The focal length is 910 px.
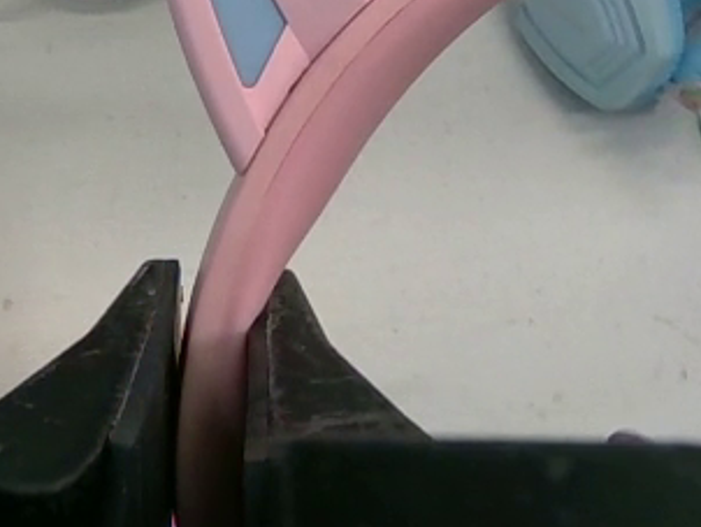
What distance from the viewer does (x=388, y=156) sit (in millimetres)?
577

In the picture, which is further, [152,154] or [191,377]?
[152,154]

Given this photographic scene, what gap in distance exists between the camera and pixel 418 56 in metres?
0.119

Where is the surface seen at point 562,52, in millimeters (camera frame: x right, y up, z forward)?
(140, 141, 610)

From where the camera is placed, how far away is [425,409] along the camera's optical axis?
543mm

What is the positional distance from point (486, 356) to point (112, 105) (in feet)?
0.880

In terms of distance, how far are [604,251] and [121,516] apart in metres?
0.579

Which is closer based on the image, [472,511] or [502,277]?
[472,511]

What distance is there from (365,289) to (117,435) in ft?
1.536

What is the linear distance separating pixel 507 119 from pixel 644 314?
15.6 cm

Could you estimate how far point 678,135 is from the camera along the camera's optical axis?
0.679 meters

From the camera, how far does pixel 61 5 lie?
20.20 inches

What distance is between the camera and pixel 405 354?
1.795 ft

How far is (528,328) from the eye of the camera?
58.5cm

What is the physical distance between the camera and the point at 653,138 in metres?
0.669

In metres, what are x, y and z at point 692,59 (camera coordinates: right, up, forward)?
(0.219, 0.132, 0.599)

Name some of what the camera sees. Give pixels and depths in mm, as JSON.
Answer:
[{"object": "pink cat-eared headphones", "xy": [321, 12], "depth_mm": 115}]
